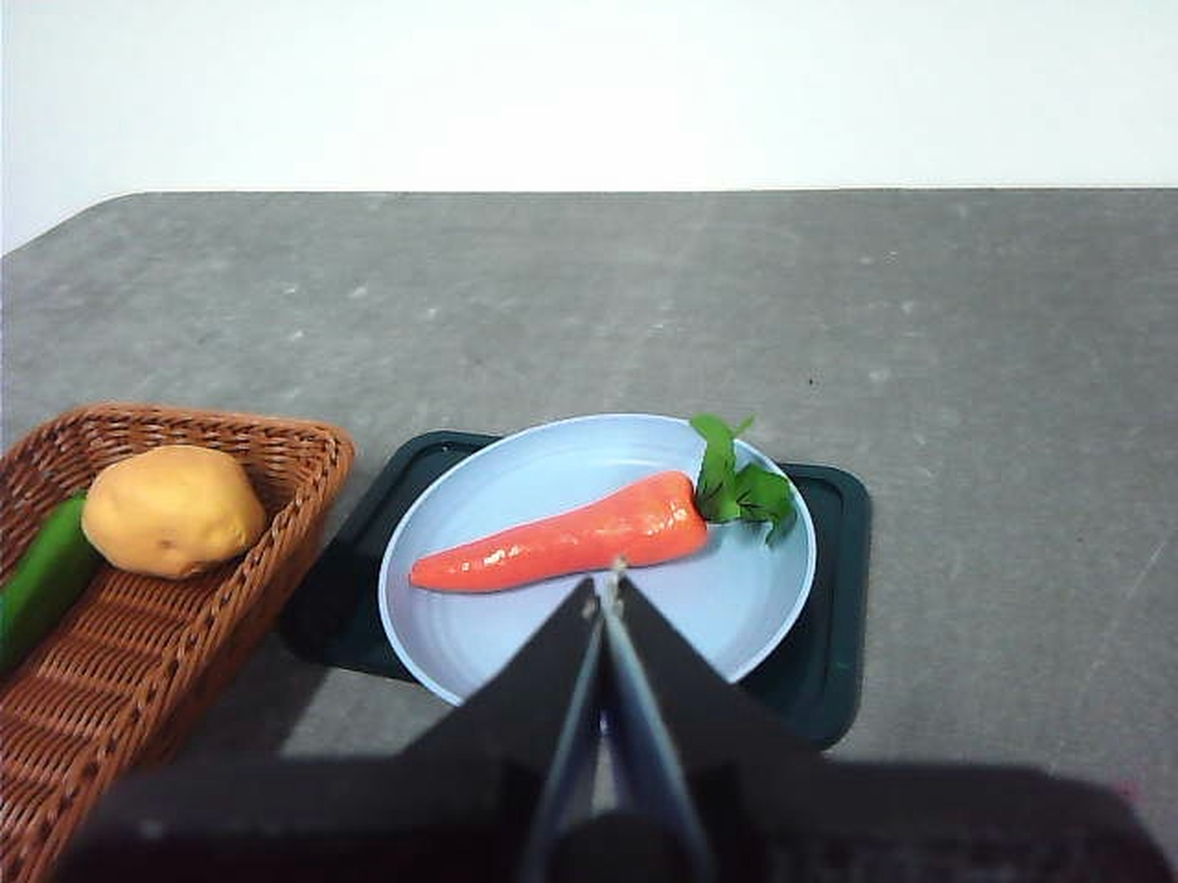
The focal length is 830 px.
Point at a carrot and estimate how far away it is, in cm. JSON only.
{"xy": [560, 538], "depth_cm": 37.9}
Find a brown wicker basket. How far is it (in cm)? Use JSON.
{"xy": [111, 681], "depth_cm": 37.4}
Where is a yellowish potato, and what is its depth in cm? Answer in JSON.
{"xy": [172, 510], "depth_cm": 38.2}
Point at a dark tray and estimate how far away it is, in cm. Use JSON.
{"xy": [840, 635], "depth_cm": 35.3}
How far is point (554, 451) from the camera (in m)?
0.447
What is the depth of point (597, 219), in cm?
73.0
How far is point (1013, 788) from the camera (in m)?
0.055
